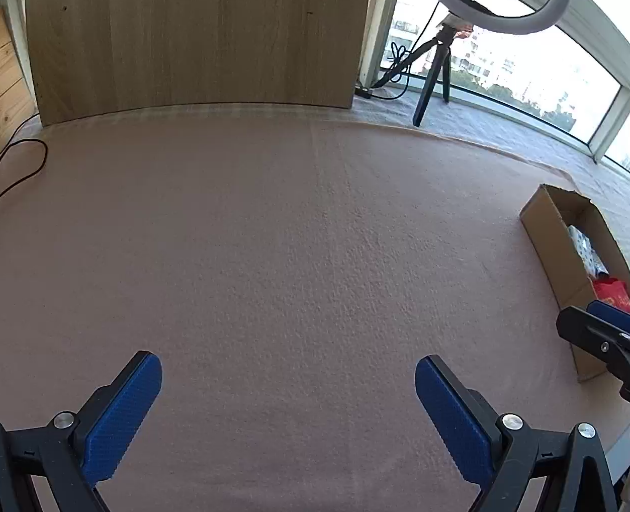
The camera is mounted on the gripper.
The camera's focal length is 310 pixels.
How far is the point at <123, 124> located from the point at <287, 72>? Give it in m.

I get 0.259 m.

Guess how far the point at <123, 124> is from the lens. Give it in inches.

Roughly 14.6 in.

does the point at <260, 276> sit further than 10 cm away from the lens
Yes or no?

Yes

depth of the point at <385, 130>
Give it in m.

0.439 m or so.

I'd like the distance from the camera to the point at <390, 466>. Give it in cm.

Roughly 18.7 cm.

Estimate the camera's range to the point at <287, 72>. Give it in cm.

The point at <287, 72> sits about 40.8 cm away.

